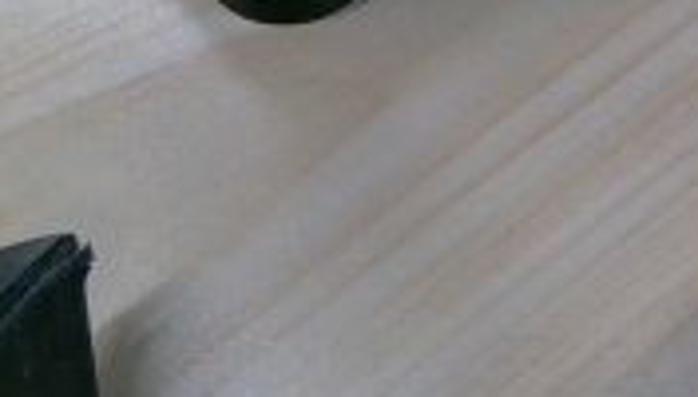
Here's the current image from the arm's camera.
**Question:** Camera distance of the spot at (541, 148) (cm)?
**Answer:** 11.4

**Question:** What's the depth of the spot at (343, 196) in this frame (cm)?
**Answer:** 11.1

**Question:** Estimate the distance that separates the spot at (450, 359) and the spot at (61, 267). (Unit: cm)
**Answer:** 4.5

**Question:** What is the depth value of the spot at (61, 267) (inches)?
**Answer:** 3.2

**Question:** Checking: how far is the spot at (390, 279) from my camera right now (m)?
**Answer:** 0.106

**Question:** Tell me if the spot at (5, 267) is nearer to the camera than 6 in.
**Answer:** Yes.

